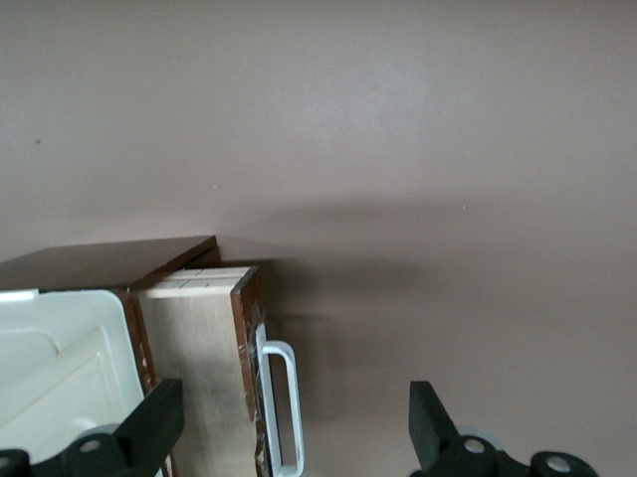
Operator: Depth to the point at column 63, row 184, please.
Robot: That's 55.1 centimetres.
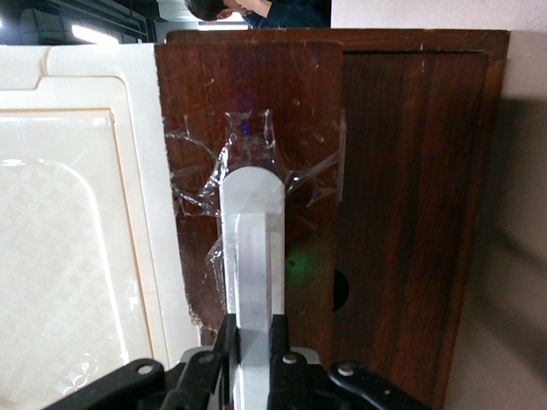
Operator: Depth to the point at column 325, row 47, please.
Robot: That's 13.5 centimetres.
